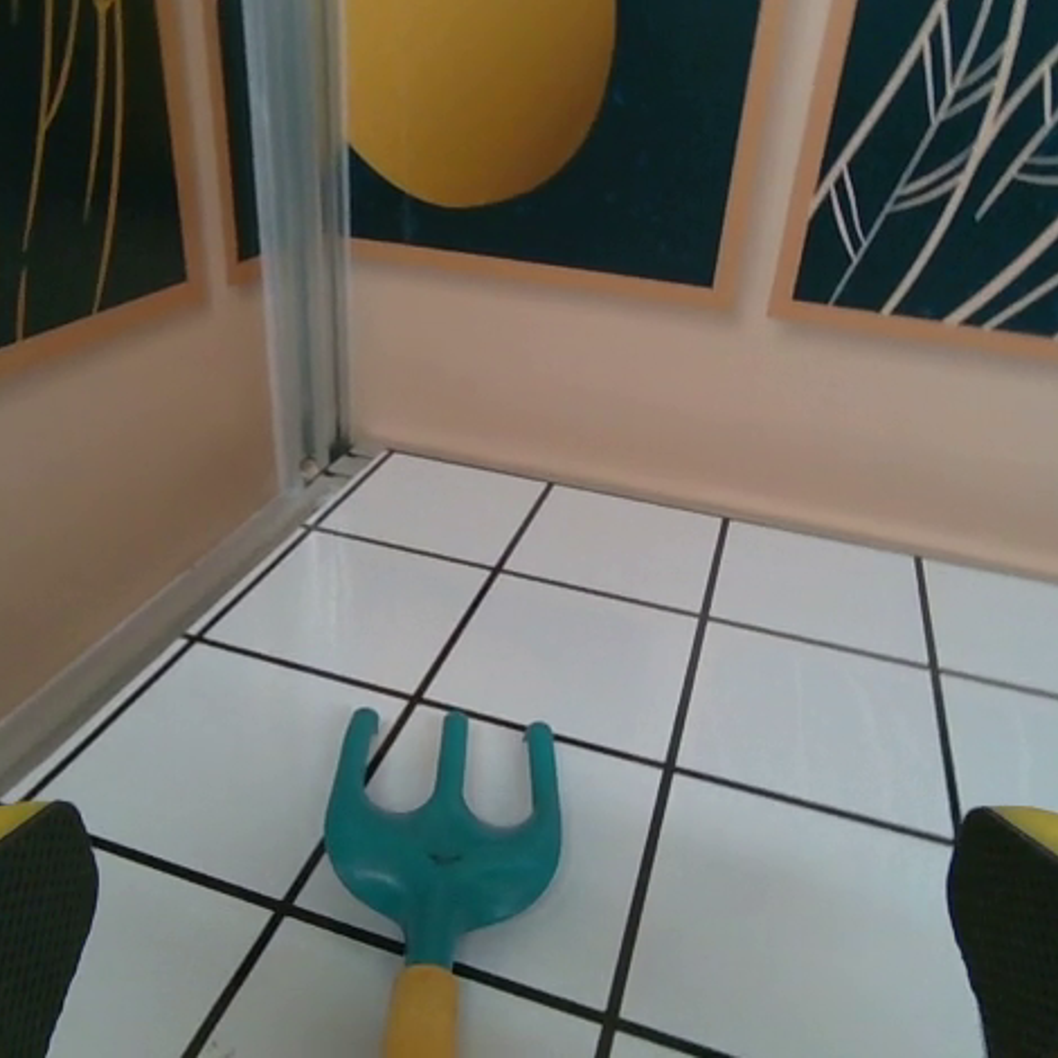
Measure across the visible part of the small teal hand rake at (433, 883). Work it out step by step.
Real size ≈ 5.9 cm
Edge pixels: (343, 883), (548, 883)
Size in the image = 548 - 343 = 205 px
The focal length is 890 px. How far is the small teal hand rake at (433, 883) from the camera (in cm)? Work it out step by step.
Distance from the camera = focal length · real size / size in the image = 890 · 5.9 / 205 = 25.6 cm
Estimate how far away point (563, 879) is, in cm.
27.9
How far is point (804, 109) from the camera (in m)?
0.428
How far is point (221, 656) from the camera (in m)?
0.363
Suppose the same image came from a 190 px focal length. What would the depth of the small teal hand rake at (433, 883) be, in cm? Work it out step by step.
Distance from the camera = focal length · real size / size in the image = 190 · 5.9 / 205 = 5.5 cm
